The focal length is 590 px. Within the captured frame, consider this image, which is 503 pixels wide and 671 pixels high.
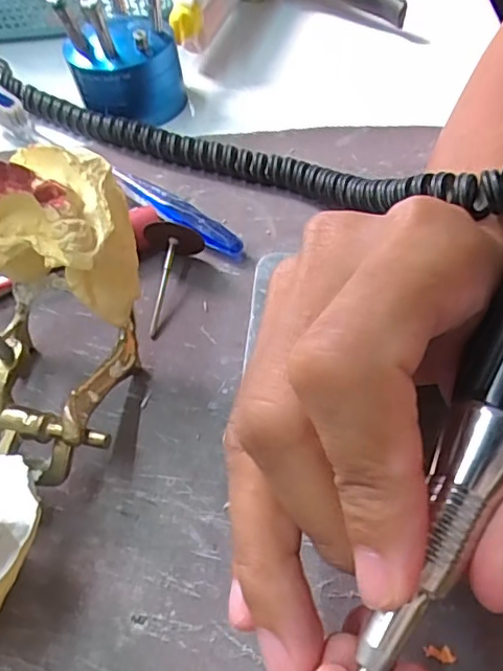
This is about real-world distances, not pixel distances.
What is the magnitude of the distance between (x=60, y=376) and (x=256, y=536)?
0.139 m

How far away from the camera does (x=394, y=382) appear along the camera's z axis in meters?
0.096

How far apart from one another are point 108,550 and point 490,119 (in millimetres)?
214

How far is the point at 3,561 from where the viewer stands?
0.157m

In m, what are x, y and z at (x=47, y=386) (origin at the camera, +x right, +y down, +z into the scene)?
(-0.077, 0.020, 0.233)

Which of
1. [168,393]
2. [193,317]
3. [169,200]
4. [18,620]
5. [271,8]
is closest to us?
[18,620]

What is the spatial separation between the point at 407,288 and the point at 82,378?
161 millimetres

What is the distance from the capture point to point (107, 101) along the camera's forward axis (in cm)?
32.9

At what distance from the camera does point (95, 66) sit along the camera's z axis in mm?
317

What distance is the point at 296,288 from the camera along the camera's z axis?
5.11 inches

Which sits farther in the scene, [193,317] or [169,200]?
[169,200]

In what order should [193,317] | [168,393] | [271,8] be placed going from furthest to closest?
1. [271,8]
2. [193,317]
3. [168,393]

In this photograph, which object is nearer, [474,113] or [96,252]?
[96,252]

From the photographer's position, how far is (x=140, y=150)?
0.314 metres

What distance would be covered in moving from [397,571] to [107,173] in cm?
15.8

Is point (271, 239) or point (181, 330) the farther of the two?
point (271, 239)

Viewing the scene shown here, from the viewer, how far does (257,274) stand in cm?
25.4

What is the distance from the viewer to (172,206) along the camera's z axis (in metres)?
0.274

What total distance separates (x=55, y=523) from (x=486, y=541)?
14.3 cm

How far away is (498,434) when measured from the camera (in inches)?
4.31

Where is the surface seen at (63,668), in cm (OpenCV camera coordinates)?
(-5.3, 9.4, 17.0)

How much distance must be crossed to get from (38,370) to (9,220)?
6.4cm

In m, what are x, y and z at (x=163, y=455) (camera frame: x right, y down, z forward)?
(-0.030, 0.042, 0.208)
